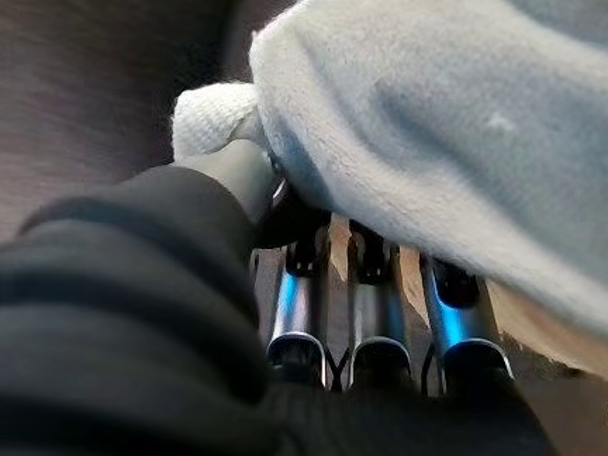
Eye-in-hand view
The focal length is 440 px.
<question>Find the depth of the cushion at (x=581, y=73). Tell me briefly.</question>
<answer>It's about 70 millimeters away.</answer>
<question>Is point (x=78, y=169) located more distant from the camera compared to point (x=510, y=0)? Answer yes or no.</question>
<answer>Yes.</answer>
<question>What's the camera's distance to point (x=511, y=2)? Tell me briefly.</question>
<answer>About 76 millimeters from the camera.</answer>
